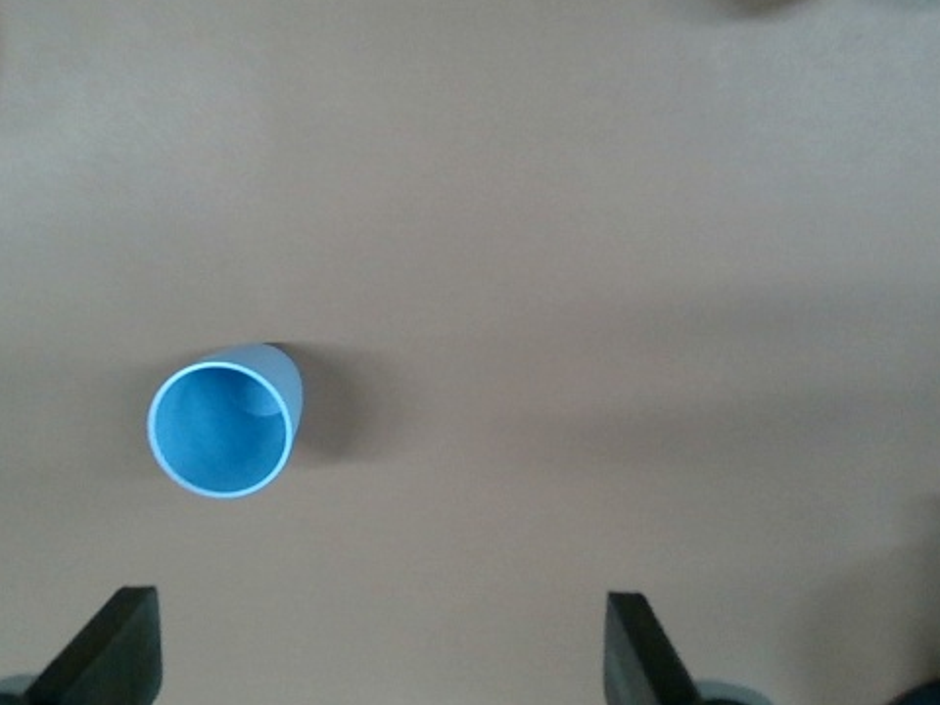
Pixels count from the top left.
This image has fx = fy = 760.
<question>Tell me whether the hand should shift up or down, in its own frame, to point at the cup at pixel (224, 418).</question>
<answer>Down.</answer>
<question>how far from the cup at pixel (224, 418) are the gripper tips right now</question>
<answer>13.8 inches.</answer>
